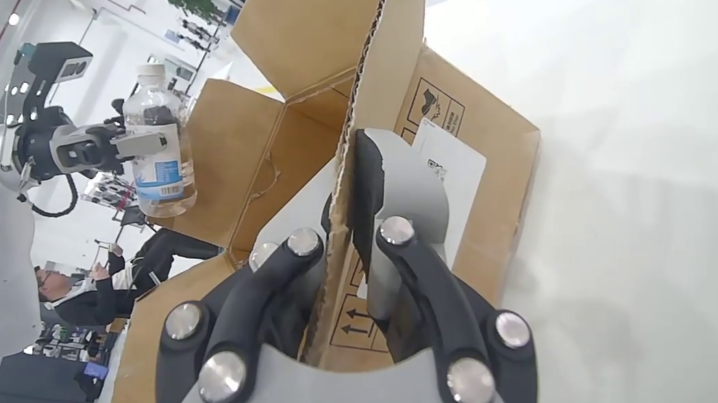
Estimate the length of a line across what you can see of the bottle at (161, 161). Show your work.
True size ≈ 17.7 cm
Edge pixels: (146, 64), (170, 216)
Apparent size = √((170 − 146)² + (216 − 64)²) = 154 px
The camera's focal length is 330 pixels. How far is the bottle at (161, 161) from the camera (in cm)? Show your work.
Depth = focal length × true size ÷ apparent size = 330 × 17.7 ÷ 154 = 37.9 cm
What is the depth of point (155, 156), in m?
0.366
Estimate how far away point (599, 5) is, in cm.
31.5
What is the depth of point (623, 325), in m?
0.212
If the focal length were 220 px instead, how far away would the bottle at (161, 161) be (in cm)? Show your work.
Depth = focal length × true size ÷ apparent size = 220 × 17.7 ÷ 154 = 25.3 cm
